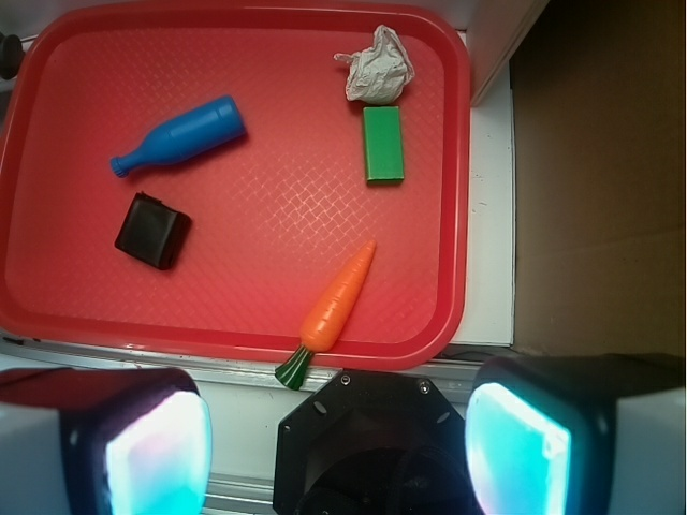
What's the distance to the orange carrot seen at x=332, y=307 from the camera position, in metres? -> About 0.273 metres from the camera.
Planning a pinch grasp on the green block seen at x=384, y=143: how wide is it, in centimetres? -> 3.2 centimetres wide.
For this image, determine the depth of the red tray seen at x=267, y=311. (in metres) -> That's 0.293 metres.
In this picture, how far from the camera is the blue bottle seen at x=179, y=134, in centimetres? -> Maybe 27.9 centimetres.
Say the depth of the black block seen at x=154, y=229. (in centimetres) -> Looks like 27.5 centimetres.
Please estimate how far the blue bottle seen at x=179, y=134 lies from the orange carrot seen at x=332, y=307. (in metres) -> Around 0.184 metres, point to point.
